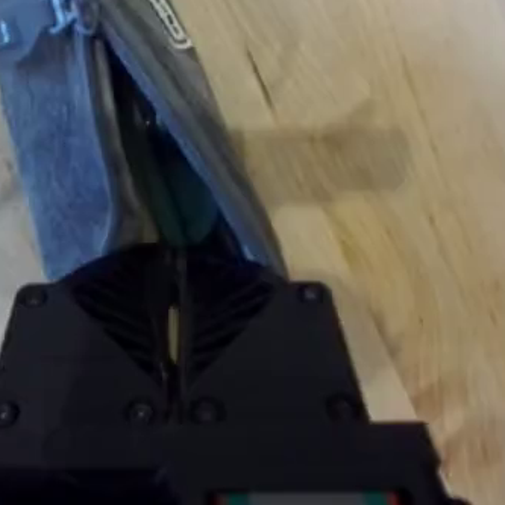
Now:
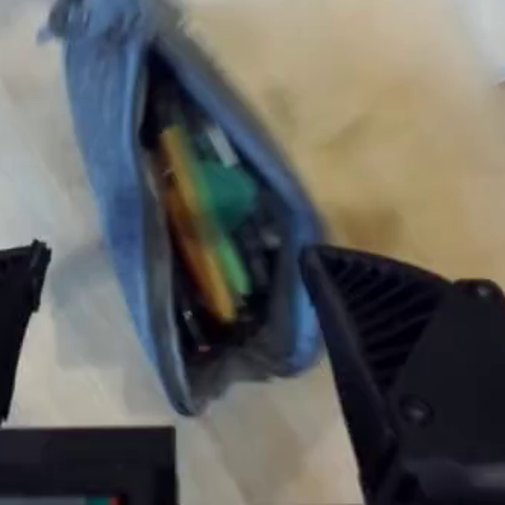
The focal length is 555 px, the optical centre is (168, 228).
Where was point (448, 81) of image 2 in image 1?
[478, 63]
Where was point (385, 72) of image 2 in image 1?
[403, 46]
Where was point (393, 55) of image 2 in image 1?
[415, 25]
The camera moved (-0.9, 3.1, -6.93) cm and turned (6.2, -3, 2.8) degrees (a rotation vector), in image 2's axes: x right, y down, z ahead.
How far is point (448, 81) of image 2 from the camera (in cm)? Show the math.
Same point in image 1: (478, 63)
Lens distortion: small
Without the rotation = (478, 63) rotated by (-6.2, 3, -2.8) degrees = (501, 107)
Shift in x = 501 − 448 = 53 px
Pixels from centre = 501 − 168 = 333 px
Depth = (focal length × move right − pixels from centre × move ahead) ÷ shift = (555 × (-0.9) − 333 × (-6.93)) ÷ 53 = (-499.5 − (-2307.69)) ÷ 53 = 1808.19 ÷ 53 = 34.1 cm
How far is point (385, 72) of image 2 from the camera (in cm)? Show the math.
Same point in image 1: (403, 46)
Lens distortion: small
Without the rotation = (403, 46) rotated by (-6.2, 3, -2.8) degrees = (423, 95)
Shift in x = 423 − 385 = 38 px
Pixels from centre = 423 − 168 = 255 px
Depth = (focal length × move right − pixels from centre × move ahead) ÷ shift = (555 × (-0.9) − 255 × (-6.93)) ÷ 38 = (-499.5 − (-1767.15)) ÷ 38 = 1267.65 ÷ 38 = 33.4 cm
